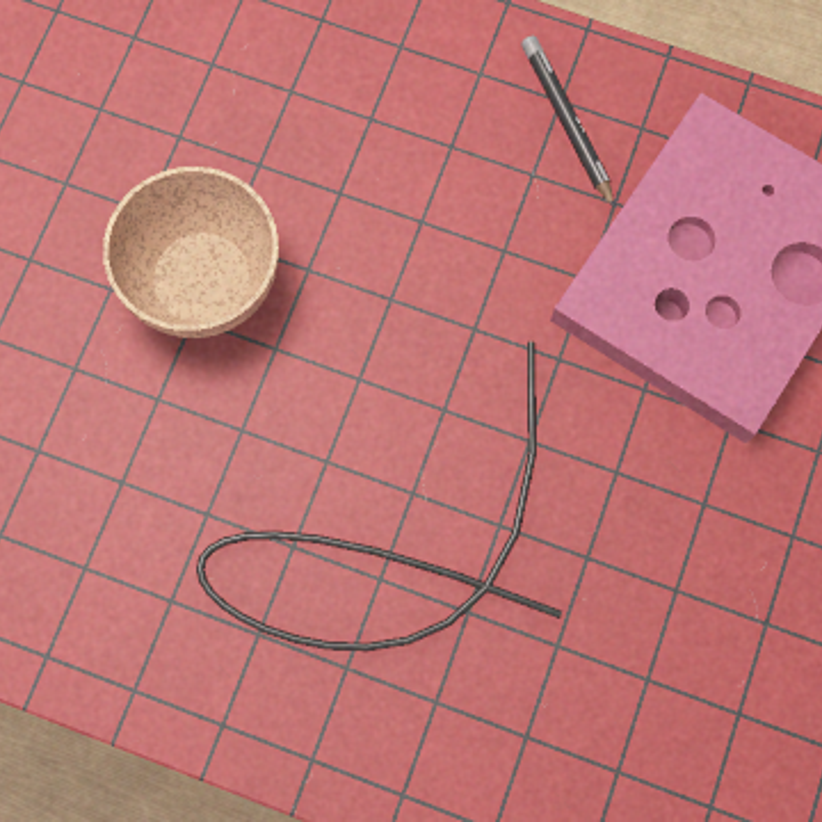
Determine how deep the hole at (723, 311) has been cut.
1.2 centimeters
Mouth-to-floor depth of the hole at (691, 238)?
1.2 centimeters
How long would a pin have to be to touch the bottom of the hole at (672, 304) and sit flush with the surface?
2.2 centimeters
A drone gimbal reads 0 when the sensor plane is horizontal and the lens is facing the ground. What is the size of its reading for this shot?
15 degrees
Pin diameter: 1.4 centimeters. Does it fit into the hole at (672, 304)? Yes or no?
yes
